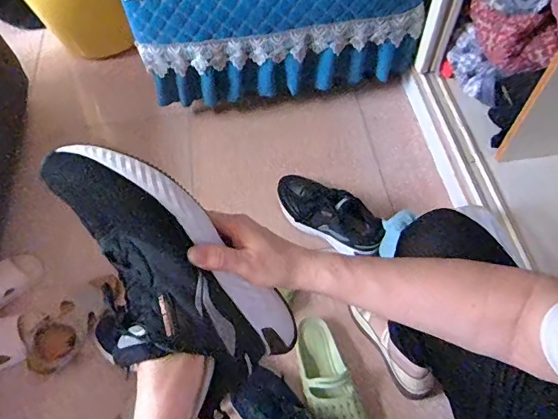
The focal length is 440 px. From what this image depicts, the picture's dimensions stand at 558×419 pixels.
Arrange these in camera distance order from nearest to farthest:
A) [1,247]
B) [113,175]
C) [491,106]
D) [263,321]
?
1. [113,175]
2. [263,321]
3. [1,247]
4. [491,106]

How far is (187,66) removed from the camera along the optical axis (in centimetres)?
110.7

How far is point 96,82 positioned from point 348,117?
847mm

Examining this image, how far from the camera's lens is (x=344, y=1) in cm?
103.9

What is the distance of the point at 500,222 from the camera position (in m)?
0.929

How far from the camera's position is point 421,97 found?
1.214 metres

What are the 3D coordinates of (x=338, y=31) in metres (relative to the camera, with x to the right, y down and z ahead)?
(0.147, -0.441, 1.091)

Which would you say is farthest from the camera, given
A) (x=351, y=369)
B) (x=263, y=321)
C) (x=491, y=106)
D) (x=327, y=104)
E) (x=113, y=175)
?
(x=327, y=104)

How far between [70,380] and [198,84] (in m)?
0.764

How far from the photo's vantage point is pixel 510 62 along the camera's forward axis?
3.253ft

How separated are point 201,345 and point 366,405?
1.892ft

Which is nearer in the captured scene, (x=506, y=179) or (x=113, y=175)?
(x=113, y=175)

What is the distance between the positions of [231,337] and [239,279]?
54 millimetres

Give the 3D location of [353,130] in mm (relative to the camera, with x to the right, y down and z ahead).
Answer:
(206, -217, 1220)

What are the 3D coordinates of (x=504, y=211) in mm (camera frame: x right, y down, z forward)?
(489, 4, 964)

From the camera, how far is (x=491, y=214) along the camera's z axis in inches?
36.15

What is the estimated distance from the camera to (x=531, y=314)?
381 millimetres

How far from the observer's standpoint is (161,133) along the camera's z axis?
128.0 cm

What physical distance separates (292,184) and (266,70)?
1.031 feet

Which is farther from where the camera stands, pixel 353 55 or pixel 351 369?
pixel 353 55

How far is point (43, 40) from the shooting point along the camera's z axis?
1.500 metres

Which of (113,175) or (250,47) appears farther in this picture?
(250,47)

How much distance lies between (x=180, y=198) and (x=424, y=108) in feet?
3.221
